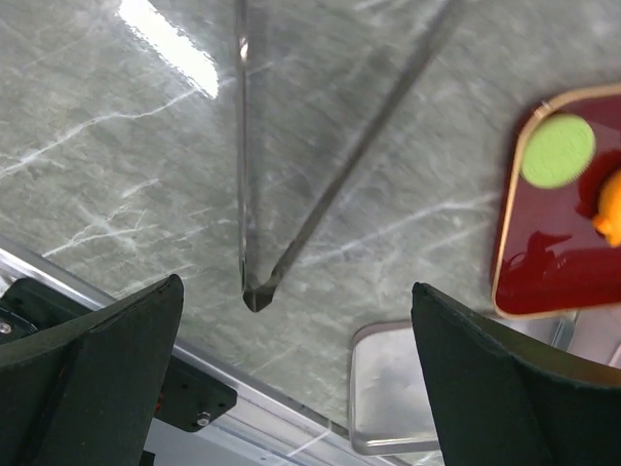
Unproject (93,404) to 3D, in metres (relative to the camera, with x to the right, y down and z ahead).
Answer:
(-0.049, 0.039, 0.090)

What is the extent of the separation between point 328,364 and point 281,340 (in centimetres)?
5.2

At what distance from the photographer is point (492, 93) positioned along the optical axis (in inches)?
9.04

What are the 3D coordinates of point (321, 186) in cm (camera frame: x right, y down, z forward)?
(0.7, -3.0, 25.6)

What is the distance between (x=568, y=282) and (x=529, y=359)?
275mm

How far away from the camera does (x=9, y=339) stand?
0.295m

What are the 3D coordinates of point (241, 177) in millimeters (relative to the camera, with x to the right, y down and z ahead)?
(-42, -35, 249)

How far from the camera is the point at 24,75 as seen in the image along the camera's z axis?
212 millimetres

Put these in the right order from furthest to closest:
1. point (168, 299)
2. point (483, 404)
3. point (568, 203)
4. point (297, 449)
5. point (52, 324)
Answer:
point (297, 449), point (52, 324), point (568, 203), point (168, 299), point (483, 404)

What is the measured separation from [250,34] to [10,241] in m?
0.210

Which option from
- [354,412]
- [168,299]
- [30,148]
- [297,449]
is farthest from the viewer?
[297,449]

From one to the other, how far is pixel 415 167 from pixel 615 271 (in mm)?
188

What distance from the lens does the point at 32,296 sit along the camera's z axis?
0.280m

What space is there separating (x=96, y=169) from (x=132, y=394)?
0.579 ft

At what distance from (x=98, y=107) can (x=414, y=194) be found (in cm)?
19.5

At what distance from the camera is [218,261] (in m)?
0.283

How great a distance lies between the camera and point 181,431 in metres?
0.385

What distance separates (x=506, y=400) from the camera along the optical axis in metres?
0.076

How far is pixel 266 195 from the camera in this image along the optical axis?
0.845 ft

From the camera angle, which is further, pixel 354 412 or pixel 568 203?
pixel 354 412

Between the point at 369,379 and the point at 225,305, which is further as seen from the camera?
the point at 369,379

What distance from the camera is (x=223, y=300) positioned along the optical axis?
302 mm
